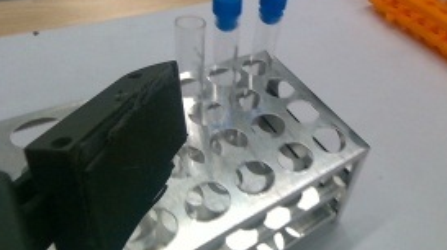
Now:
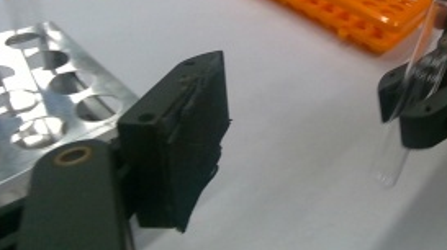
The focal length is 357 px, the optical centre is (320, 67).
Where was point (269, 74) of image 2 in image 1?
[413, 110]
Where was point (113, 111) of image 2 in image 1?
[339, 146]
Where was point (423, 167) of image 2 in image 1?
out of view
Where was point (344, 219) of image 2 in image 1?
out of view
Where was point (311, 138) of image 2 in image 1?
out of view
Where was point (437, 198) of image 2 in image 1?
out of view
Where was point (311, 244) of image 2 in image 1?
out of view
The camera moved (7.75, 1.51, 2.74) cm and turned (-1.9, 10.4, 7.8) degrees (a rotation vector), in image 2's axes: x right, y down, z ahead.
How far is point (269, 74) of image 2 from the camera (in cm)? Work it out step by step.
Match in image 1: (413, 110)
Lens distortion: small
With the camera's turn undone = (413, 110) rotated by (1.9, -10.4, -7.8) degrees = (350, 89)
Shift in x = 350 - 269 = 81 px
Pixels from centre = 350 - 320 = 30 px
Depth = (focal length × move right - pixels from centre × move ahead) / shift = (357 × 7.75 - 30 × 2.74) / 81 = (2766.75 - 82.2) / 81 = 2684.55 / 81 = 33.1 cm
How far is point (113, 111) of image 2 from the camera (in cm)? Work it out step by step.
Match in image 1: (339, 146)
Lens distortion: small
With the camera's turn undone = (339, 146) rotated by (1.9, -10.4, -7.8) degrees = (284, 135)
Shift in x = 284 - 113 = 171 px
Pixels from centre = 284 - 320 = -36 px
Depth = (focal length × move right - pixels from centre × move ahead) / shift = (357 × 7.75 - (-36) × 2.74) / 171 = (2766.75 - (-98.64)) / 171 = 2865.39 / 171 = 16.8 cm
